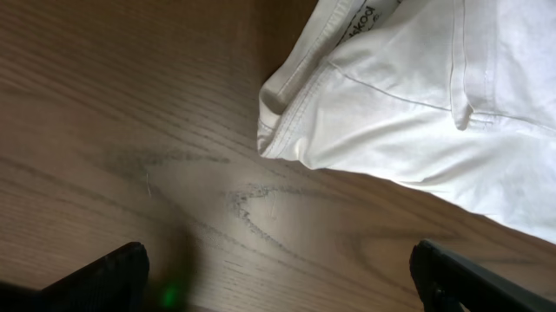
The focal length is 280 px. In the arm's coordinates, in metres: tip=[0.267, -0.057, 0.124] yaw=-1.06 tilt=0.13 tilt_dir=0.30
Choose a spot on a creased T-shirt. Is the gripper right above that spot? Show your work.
Creased T-shirt: pixel (408, 95)
Where the gripper would land: (274, 150)
Offset right in the image ≈ 0.089 m
Offset up in the image ≈ 0.042 m
Image right, in the arm's axes = (cos(yaw), sin(yaw)) = (cos(-1.06), sin(-1.06)) = (0.489, -0.872)
Image up, in the arm's axes = (-sin(yaw), cos(yaw)) = (0.872, 0.489)
Move = offset right × image right + offset up × image up = 0.089 × (0.489, -0.872) + 0.042 × (0.872, 0.489) = (0.080, -0.057) m
New position = tip + move = (0.267, -0.057) + (0.080, -0.057) = (0.347, -0.114) m
Length of the move = √(0.080² + (-0.057)²) = 0.098 m
Lined up (within 0.02 m)? 0.098 ≥ 0.02, so no
